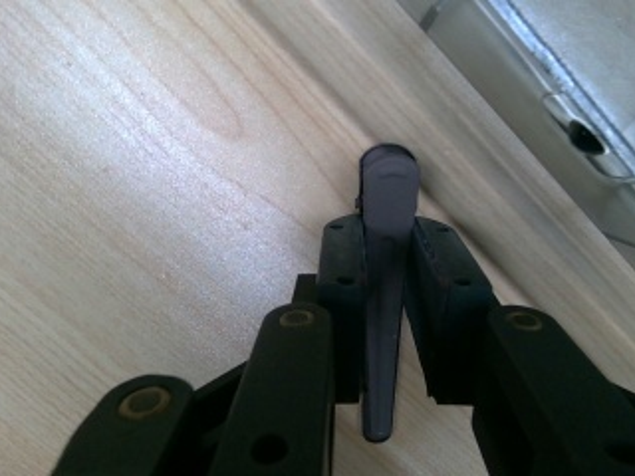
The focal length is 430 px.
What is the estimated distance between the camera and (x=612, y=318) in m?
0.11

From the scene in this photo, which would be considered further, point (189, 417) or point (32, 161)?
point (32, 161)

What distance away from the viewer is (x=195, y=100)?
0.10m

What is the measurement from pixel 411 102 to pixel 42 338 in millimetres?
113

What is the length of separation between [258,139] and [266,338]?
53mm

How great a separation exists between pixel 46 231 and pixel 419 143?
0.10 metres

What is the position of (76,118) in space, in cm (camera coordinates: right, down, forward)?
(-5.7, -2.8, 10.6)

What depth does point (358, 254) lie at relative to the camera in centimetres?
8.0

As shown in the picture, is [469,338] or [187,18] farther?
[187,18]

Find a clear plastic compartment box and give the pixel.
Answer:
[626,127]

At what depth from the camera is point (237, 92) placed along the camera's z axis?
10.2 centimetres

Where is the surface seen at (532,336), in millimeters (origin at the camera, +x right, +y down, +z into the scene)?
(34, 15, 65)

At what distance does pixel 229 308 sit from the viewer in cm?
11.3

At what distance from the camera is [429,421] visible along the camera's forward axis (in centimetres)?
11.7

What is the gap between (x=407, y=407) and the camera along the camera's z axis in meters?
0.12

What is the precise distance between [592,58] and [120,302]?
13.0 cm

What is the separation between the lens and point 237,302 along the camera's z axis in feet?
0.37

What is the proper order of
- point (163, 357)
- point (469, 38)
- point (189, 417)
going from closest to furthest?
1. point (189, 417)
2. point (469, 38)
3. point (163, 357)
